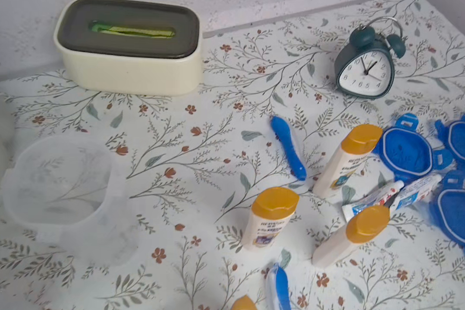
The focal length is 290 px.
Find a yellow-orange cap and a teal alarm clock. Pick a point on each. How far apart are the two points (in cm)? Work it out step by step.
Yellow-orange cap: at (370, 220), depth ≈ 26.0 cm
Teal alarm clock: at (364, 69), depth ≈ 44.9 cm
Gap across the image ≈ 21.1 cm
Depth gap = 44.9 - 26.0 = 18.9 cm
Straight-line distance = √(gap across the image² + depth gap²) = √(21.1² + 18.9²) = 28.3 cm
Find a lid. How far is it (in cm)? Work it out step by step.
Pixel: (275, 204)
Edges: (257, 197), (295, 209)
Size in the image = √((295 - 257)² + (209 - 197)²) = 40 px
Actual size ≈ 3.6 cm
Depth = focal length × actual size / size in the image = 290 × 3.6 / 40 = 26.1 cm
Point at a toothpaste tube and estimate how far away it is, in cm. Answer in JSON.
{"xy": [396, 195], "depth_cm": 40.3}
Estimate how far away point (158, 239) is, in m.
0.349
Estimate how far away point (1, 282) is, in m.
0.312
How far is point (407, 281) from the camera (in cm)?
35.6
